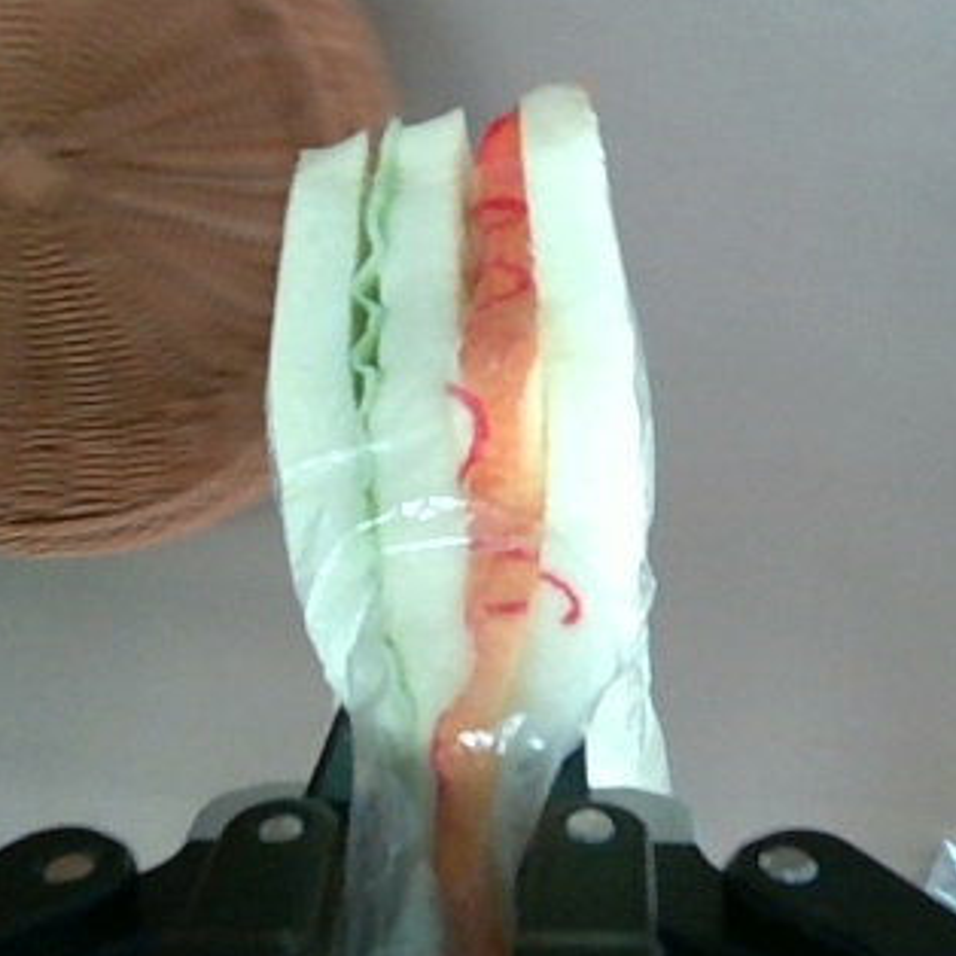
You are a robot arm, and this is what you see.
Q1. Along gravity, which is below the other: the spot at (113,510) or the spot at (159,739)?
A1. spot at (159,739)

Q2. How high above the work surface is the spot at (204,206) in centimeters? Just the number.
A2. 1.5

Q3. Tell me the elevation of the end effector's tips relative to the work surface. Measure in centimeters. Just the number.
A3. 32.9

